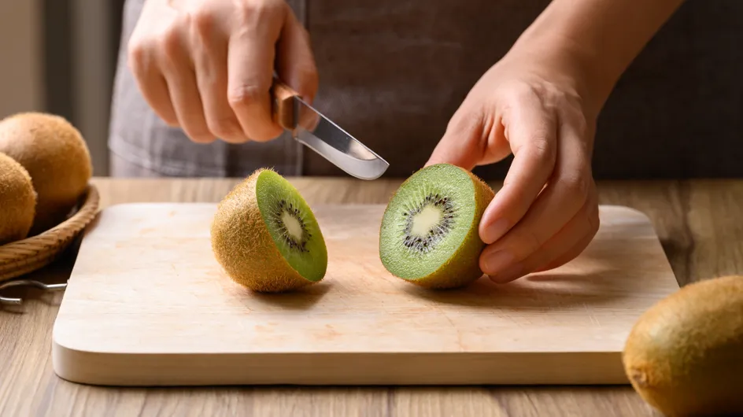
- Do you know how wide the kiwi at 434,228 is, in cm? Tell me briefly.
- Measured across, the kiwi at 434,228 comes to 5.3 centimeters.
- Sanity check: how long is the cutting board at 345,317 really, in cm? Tell me briefly.
- The estimated length of the cutting board at 345,317 is 24.8 centimeters.
- how far is it the kiwi at 434,228 to the cutting board at 345,317
Measure in cm. Tell me briefly.
- The kiwi at 434,228 and the cutting board at 345,317 sit about 6.2 centimeters from each other.
- Estimate the camera's range to the cutting board at 345,317. Measure in cm. Tell me briefly.
- The cutting board at 345,317 appears at a camera distance of 56.6 centimeters.
